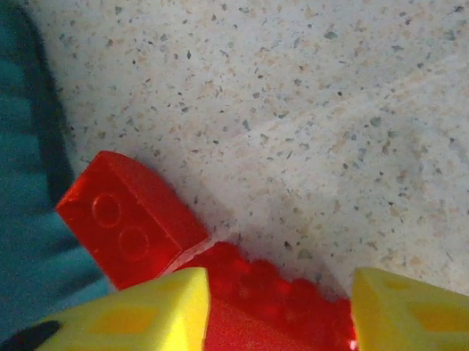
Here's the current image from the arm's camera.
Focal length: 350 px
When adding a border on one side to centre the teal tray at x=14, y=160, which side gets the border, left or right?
left
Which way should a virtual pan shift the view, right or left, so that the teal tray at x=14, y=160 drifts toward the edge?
right
